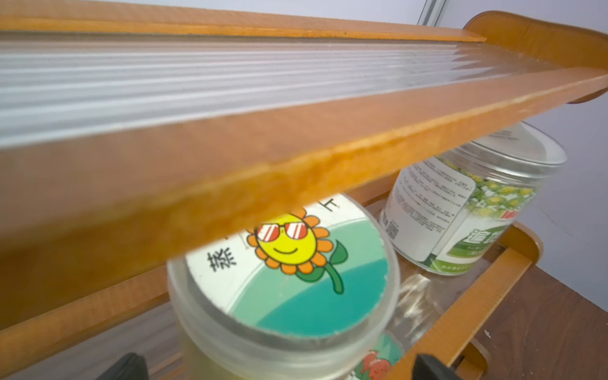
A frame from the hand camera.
the spot at column 522, row 130 range from camera	8.2 inches.
larger camera distance the spot at column 130, row 29 or the spot at column 287, row 24	The spot at column 287, row 24.
the spot at column 494, row 193 to the spot at column 381, row 305 dist	5.4 inches.
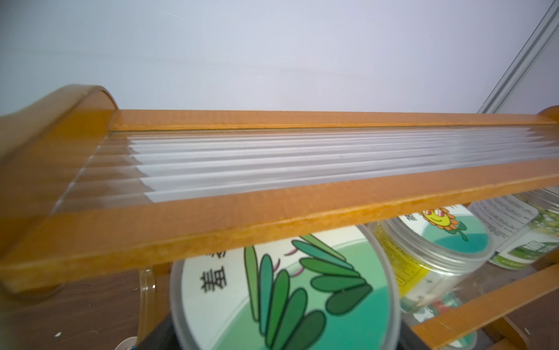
the spot at column 104, row 117 range from camera	4.2 inches.
larger camera distance the spot at column 281, row 152 or the spot at column 316, row 265	The spot at column 281, row 152.
the spot at column 263, row 165 to the spot at column 281, row 152 dist	0.7 inches.
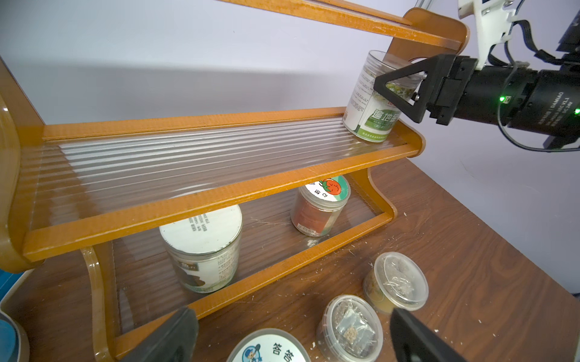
the spot at column 457, row 209 range from camera	20.9 inches.
larger camera distance the spot at column 289, row 254 or the spot at column 398, row 300	The spot at column 289, row 254.
the spot at column 289, row 254 to the spot at column 466, row 199 dist	22.3 inches.
